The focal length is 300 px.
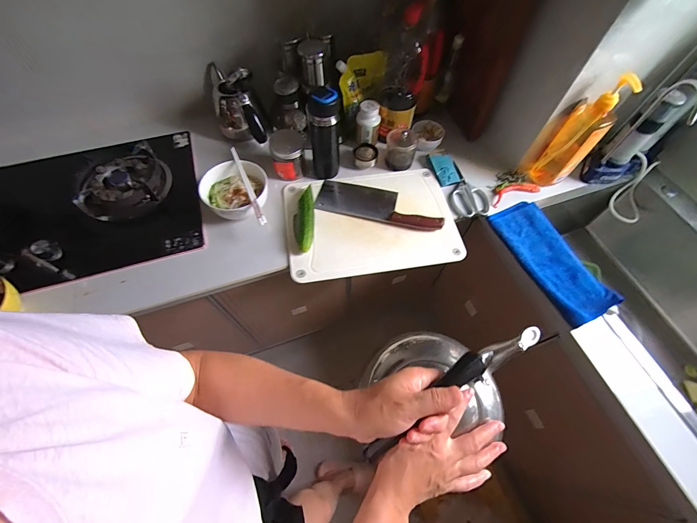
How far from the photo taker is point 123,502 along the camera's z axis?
0.641ft

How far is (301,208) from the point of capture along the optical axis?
71.9cm

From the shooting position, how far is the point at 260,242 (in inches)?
27.72

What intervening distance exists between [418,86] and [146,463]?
2.816 ft

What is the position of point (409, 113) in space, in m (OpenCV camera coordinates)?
(0.160, -0.388, 0.799)

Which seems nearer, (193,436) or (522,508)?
(193,436)

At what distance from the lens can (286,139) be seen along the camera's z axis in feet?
2.39

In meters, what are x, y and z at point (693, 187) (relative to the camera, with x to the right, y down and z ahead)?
(0.935, -0.199, 0.825)

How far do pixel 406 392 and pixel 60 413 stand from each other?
10.35 inches

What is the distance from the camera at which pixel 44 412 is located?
19.0 cm

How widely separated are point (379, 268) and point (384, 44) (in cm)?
59.5

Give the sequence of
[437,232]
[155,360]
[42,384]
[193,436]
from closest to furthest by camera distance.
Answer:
1. [42,384]
2. [193,436]
3. [155,360]
4. [437,232]

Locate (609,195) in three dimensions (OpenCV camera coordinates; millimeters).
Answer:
(734, -187, 858)

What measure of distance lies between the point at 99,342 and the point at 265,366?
16.2 centimetres

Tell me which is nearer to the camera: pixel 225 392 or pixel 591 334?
pixel 225 392

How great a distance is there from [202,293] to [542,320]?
3.385ft

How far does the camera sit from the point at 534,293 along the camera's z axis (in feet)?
3.40

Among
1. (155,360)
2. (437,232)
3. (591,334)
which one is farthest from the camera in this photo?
(591,334)

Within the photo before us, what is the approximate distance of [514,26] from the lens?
0.69 metres

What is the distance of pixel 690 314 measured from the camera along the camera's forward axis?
82.4cm

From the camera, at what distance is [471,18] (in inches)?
29.95

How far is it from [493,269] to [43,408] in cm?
116.1

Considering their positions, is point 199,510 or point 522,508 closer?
point 199,510
